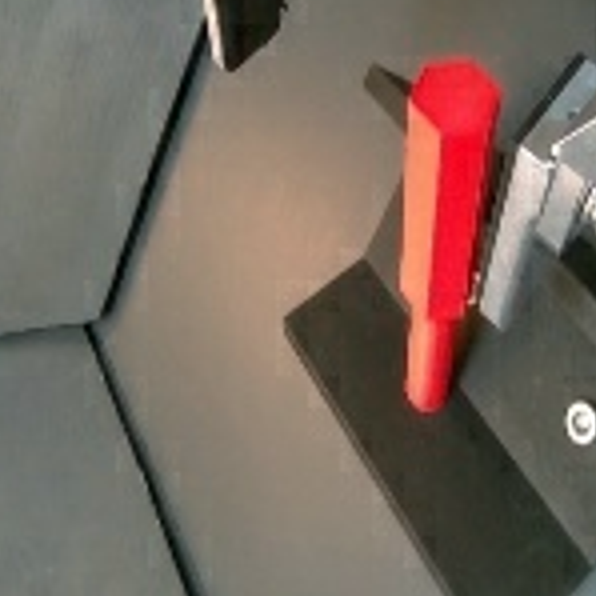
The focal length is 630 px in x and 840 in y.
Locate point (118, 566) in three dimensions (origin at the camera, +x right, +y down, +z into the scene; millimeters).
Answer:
(-98, 109, 346)

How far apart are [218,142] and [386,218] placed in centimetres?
12.2

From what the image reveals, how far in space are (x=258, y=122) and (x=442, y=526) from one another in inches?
7.01

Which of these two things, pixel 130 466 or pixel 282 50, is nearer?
pixel 282 50

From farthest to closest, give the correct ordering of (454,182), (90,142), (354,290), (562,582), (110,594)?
(90,142), (110,594), (354,290), (562,582), (454,182)

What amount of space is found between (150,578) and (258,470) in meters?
0.08

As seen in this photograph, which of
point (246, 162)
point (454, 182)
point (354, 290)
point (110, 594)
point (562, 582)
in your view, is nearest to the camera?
point (454, 182)

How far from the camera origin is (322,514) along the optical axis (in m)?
0.28

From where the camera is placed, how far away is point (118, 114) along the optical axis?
1.168 feet

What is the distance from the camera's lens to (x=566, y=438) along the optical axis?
19.6cm

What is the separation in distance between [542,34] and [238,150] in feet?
0.53

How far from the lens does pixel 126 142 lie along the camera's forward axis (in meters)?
0.36

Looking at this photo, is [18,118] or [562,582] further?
[18,118]

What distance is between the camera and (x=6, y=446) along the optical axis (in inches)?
15.31

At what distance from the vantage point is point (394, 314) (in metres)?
0.24

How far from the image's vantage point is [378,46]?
26.1 centimetres

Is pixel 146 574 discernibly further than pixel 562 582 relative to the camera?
Yes

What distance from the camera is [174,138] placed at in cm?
36.3

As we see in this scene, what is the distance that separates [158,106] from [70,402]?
0.15 meters

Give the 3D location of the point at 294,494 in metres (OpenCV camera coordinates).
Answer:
(-0.002, 0.068, 0.291)

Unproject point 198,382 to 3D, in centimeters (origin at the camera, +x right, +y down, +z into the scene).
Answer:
(-5.4, 3.4, 34.3)

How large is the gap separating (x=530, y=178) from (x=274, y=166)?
0.21 meters

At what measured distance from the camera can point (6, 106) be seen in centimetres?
36.5
